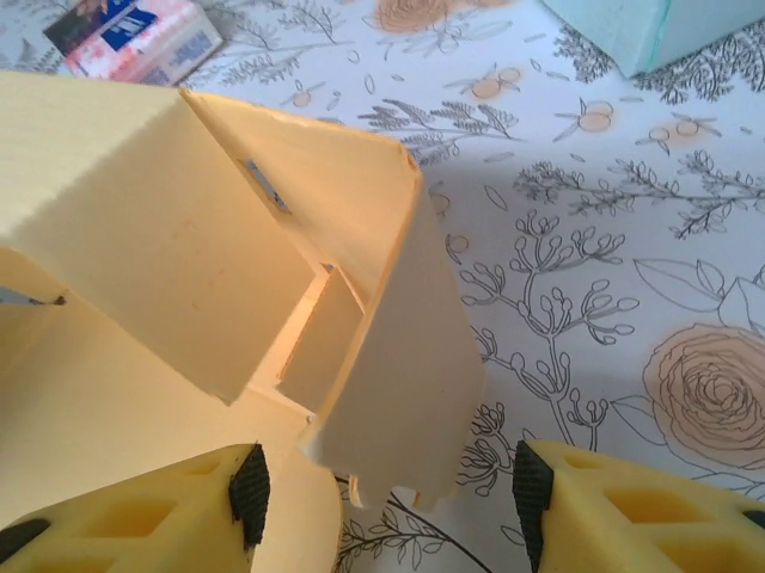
The gripper backs away from the paper box at (165,340) by moving to the right.
In the frame, the paper box at (165,340) relative to the teal box at (643,35) is on the left.
Pushing the teal box at (643,35) to the paper box at (165,340) moves it, in depth from the camera, closer
The vertical direction in the image that takes the gripper toward the paper box at (165,340) is up.
The paper box at (165,340) is the target; the vertical direction the teal box at (643,35) needs to travel in the image is down.
